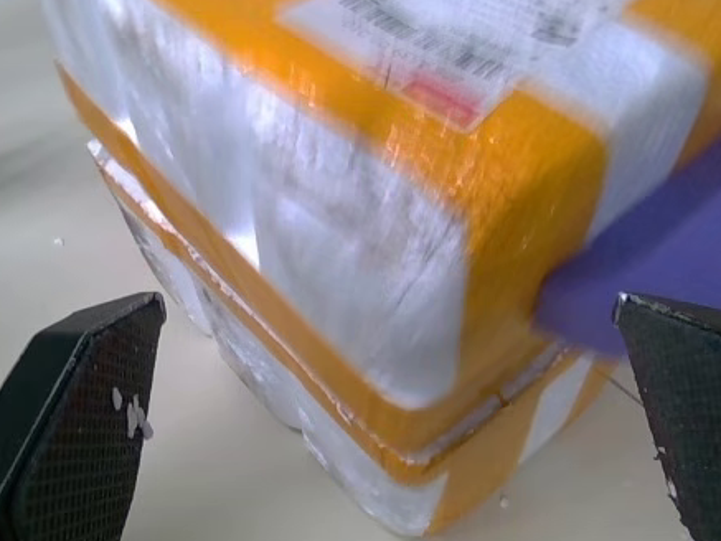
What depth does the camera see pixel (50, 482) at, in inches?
Around 2.4 in
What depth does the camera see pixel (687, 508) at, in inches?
Around 3.5 in
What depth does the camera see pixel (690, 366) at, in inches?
Around 3.5 in
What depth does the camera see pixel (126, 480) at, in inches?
Around 3.2 in
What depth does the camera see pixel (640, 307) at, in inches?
Around 4.0 in
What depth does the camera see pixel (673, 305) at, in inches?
Around 3.8 in
